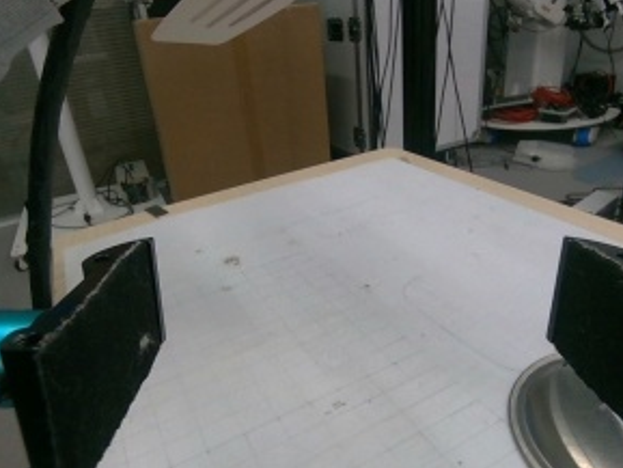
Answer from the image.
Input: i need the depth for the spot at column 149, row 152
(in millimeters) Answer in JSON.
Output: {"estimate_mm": 2622}
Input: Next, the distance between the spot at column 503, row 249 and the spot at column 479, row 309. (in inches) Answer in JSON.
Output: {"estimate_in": 4.4}
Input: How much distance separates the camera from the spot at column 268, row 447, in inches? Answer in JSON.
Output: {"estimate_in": 11.1}
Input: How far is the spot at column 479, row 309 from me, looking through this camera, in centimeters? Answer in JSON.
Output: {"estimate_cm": 38.6}
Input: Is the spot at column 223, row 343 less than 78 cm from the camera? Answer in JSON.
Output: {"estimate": true}
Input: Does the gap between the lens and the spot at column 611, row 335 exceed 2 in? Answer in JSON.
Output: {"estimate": true}
